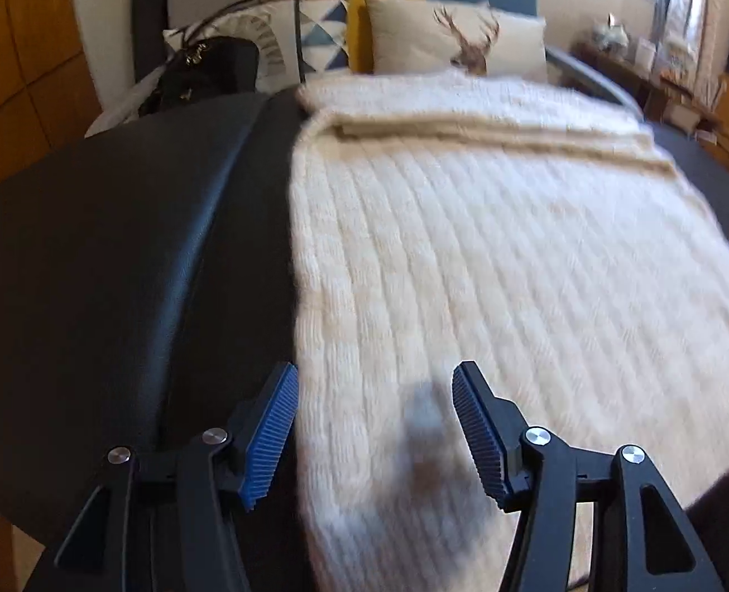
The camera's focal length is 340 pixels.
Depth to the point at (200,173), please. In inches, please.
=> 11.2 in
Distance from the point at (200,173) to the point at (84,173) in inches?
=> 9.1 in
What's the camera depth reading for the point at (587,170) in inches?
=> 10.1 in
which of the point at (468,17) and the point at (598,470) does the camera see from farther away
=> the point at (468,17)
Okay, the point at (102,378) versus the point at (84,173): which one's closer to the camera?
=> the point at (102,378)
What's the depth of the point at (351,125) in this frame in inches?
=> 10.3 in
What's the length of the vector from the point at (102,378) to the point at (468,17) in inches?
=> 39.4 in
